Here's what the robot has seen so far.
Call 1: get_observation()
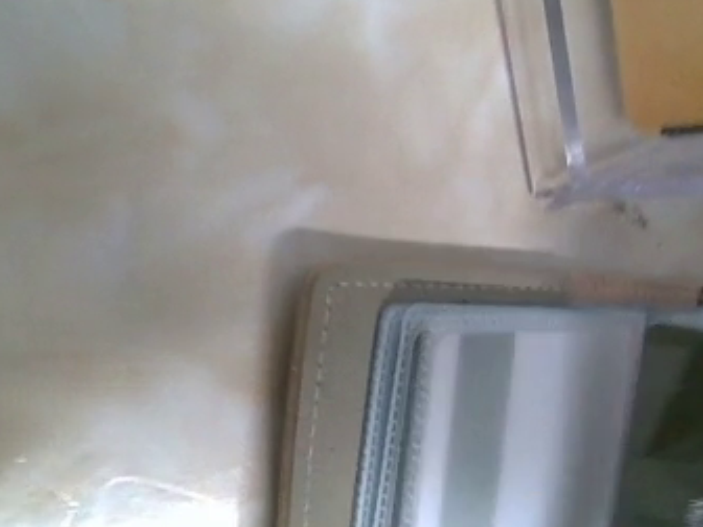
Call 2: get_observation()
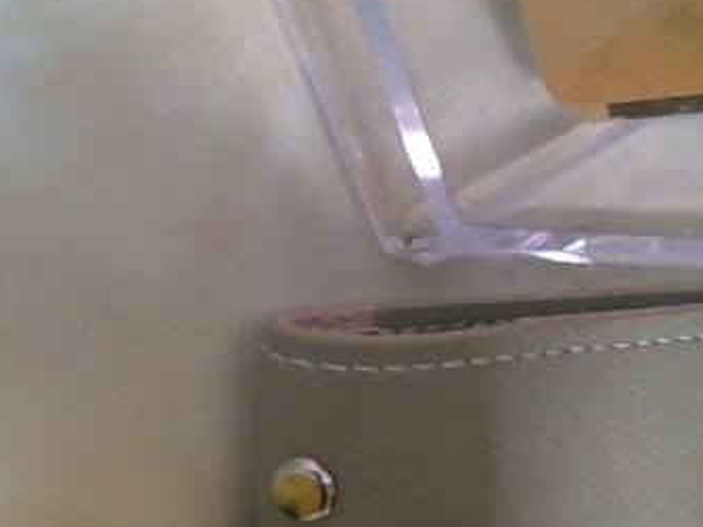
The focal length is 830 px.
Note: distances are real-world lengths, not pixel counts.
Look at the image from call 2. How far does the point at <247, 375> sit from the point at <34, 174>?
Estimated: 1.2 inches.

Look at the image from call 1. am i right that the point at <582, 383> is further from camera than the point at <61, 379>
Yes.

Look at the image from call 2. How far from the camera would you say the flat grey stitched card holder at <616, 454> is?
Around 3.6 inches.

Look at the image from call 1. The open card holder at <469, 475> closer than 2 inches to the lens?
No.

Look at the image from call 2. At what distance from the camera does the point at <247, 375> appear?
Looks like 3.5 inches.

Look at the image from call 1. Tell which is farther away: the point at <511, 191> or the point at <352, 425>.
Farther: the point at <511, 191>

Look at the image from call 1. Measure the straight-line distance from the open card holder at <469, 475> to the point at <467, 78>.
~2.7 inches

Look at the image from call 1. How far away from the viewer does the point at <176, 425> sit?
4.8 inches.

